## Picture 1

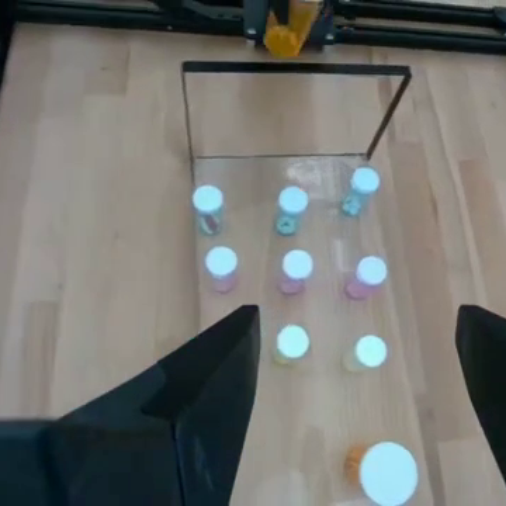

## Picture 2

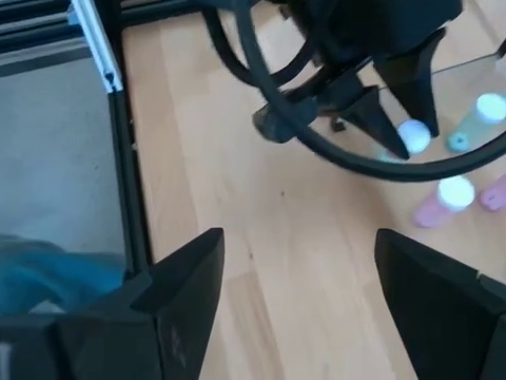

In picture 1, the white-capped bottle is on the right.
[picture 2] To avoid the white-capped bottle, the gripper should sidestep left.
